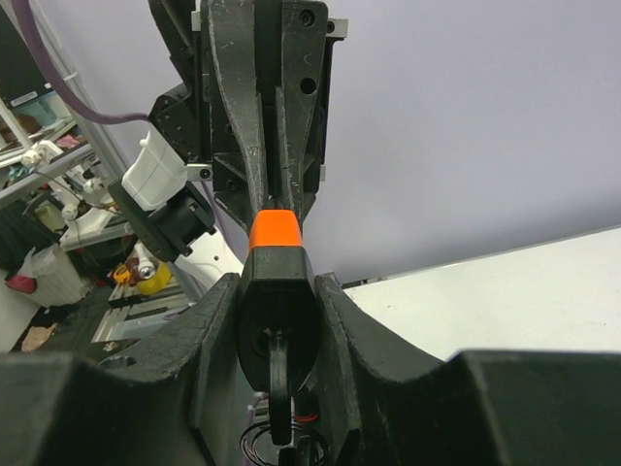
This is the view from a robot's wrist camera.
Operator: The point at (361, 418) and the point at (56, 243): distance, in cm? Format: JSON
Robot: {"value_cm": 266.0}
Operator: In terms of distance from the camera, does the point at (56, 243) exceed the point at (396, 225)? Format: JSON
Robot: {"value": true}
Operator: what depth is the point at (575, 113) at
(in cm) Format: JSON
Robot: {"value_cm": 69.9}
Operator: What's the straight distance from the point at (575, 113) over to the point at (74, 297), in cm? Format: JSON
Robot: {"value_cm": 266.0}
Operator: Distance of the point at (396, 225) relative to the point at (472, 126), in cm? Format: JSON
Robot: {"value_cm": 22.2}
